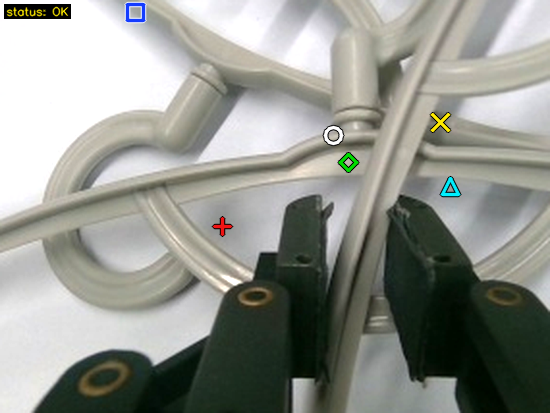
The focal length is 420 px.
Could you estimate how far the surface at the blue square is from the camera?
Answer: 0.163 m.
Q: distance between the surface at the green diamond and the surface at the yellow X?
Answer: 0.027 m.
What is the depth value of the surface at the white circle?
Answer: 0.095 m.
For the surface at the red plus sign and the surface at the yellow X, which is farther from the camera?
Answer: The surface at the red plus sign.
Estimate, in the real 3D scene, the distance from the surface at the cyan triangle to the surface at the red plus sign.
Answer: 0.066 m.
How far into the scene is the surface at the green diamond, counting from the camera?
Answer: 0.097 m.
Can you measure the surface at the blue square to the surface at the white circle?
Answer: 0.110 m.
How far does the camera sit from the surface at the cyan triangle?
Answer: 0.112 m.
